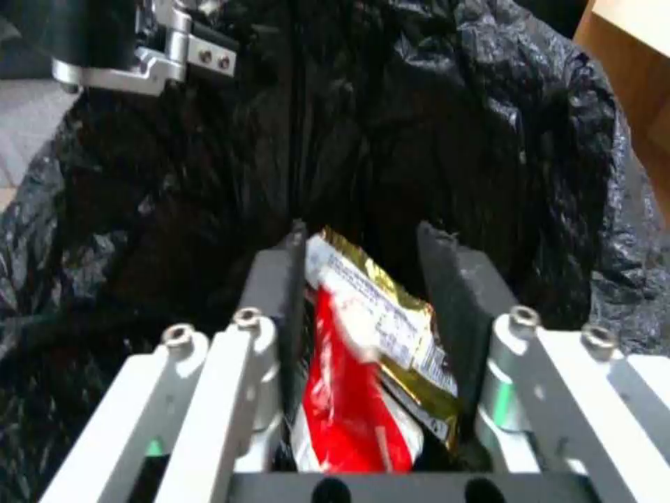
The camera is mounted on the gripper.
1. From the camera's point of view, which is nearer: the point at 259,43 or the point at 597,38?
the point at 259,43
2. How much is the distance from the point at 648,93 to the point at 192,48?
923 millimetres
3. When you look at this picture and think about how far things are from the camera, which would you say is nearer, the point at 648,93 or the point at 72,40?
the point at 72,40
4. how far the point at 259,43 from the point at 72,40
106 millimetres
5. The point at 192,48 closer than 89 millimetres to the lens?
no
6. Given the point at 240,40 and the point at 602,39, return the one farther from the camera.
the point at 602,39
